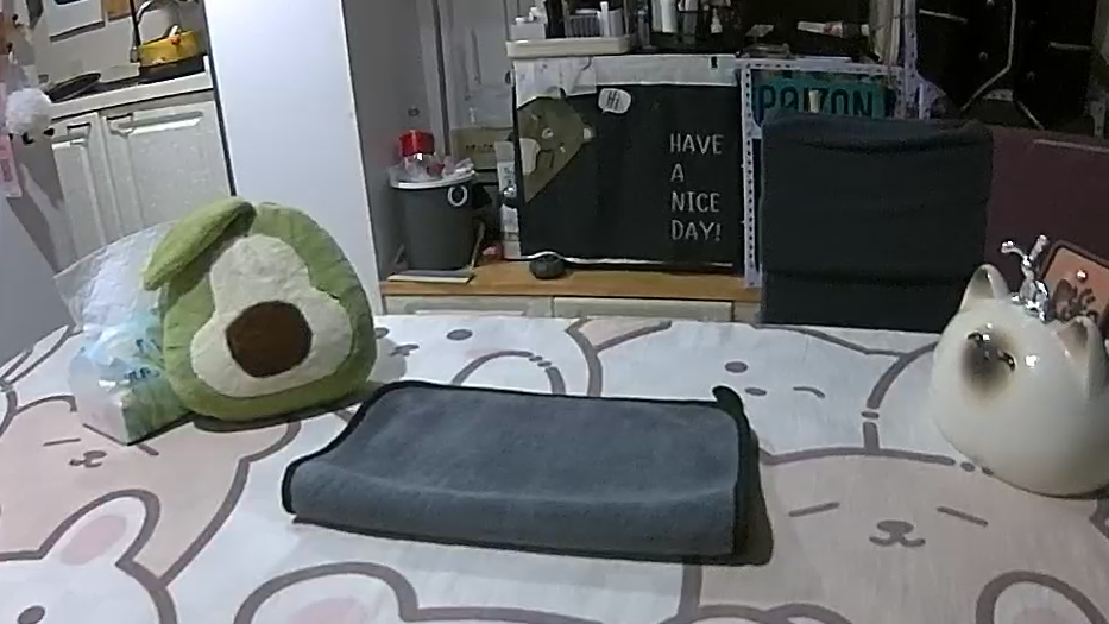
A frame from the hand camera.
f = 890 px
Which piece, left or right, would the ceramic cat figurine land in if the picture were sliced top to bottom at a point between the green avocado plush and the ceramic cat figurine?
right
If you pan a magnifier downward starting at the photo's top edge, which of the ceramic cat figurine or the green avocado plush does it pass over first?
the green avocado plush
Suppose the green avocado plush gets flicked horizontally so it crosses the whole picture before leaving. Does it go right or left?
right
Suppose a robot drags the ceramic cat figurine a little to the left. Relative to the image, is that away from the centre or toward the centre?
toward the centre
